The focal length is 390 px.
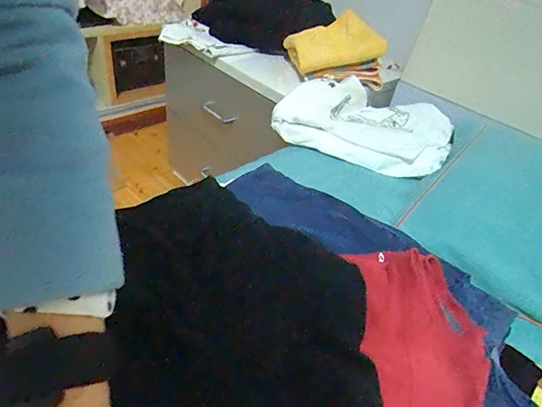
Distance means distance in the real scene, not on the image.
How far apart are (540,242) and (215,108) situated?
2.540ft

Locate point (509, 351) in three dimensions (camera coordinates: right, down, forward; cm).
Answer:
(23.2, 14.4, 38.0)

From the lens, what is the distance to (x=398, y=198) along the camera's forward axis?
605 millimetres

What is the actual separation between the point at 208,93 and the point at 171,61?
0.165m

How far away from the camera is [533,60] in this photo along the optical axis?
50.4cm

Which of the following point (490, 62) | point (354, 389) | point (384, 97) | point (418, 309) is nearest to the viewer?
point (354, 389)

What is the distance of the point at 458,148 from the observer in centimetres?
71.0

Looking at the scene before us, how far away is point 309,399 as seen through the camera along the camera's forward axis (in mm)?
259

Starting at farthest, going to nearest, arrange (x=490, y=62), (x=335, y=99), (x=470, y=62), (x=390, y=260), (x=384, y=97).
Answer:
(x=384, y=97) → (x=335, y=99) → (x=470, y=62) → (x=490, y=62) → (x=390, y=260)

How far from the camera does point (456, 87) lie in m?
0.805

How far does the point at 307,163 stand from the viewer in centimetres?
69.9

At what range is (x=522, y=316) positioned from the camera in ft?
1.381

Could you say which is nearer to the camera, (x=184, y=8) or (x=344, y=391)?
(x=344, y=391)

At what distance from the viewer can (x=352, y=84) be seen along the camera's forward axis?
2.715 ft

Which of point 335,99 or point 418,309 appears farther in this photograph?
point 335,99

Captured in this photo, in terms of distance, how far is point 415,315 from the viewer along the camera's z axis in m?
0.331

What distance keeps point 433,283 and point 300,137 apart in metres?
0.409

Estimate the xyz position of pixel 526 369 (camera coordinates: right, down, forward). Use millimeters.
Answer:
(239, 155, 366)

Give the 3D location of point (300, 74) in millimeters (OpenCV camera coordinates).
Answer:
(67, -287, 873)

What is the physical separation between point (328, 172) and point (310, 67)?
34.8 cm

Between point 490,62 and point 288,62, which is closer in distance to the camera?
point 490,62

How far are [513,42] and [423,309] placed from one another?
1.160 feet

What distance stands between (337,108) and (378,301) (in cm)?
53.0
